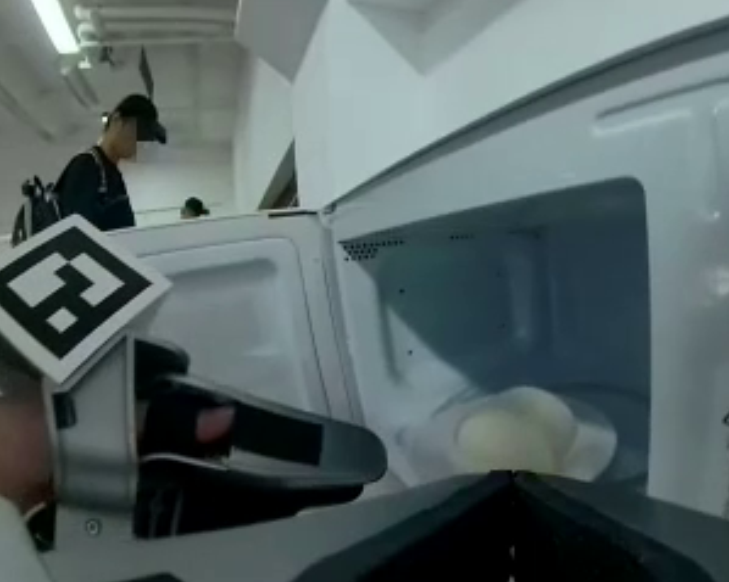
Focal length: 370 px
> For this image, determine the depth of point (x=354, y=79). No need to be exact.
The camera is 66 cm from point (x=354, y=79).
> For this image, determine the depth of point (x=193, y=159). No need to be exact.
The camera is 439 cm from point (x=193, y=159).
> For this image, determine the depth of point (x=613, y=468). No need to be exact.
The camera is 18 cm from point (x=613, y=468).
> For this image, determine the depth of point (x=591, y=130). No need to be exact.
The camera is 8 cm from point (x=591, y=130).
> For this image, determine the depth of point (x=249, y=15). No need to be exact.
The camera is 83 cm from point (x=249, y=15).
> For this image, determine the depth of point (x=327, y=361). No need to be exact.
The camera is 34 cm from point (x=327, y=361).
